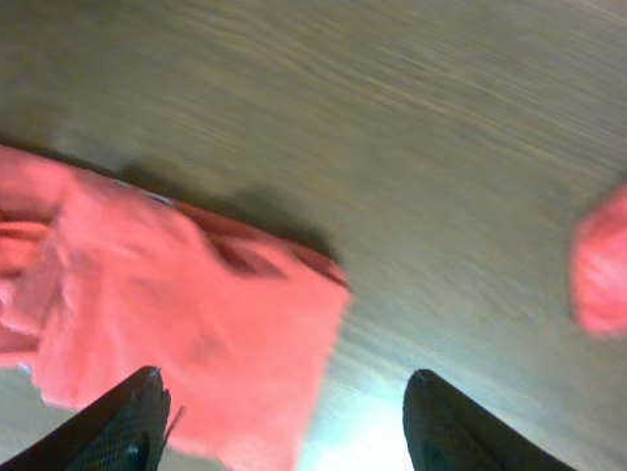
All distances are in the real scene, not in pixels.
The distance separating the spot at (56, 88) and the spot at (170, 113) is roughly 3 inches.
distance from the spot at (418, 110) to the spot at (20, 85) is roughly 11 inches
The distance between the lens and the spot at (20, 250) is 10 inches.
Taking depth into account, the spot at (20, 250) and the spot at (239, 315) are 6 inches apart.
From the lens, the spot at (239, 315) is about 10 inches away.
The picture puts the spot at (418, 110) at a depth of 11 inches.
